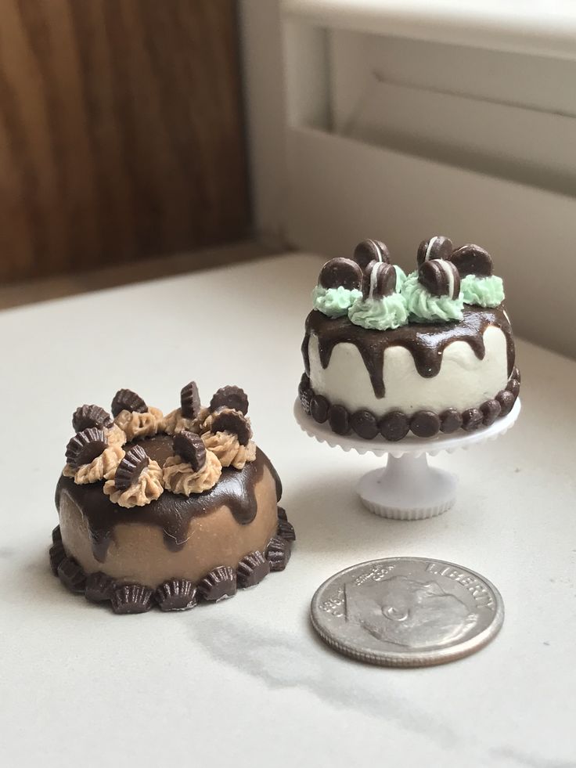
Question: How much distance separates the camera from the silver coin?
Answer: About 15.4 cm

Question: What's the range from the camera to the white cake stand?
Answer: About 17.5 cm

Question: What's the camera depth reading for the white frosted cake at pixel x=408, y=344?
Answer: About 16.1 cm

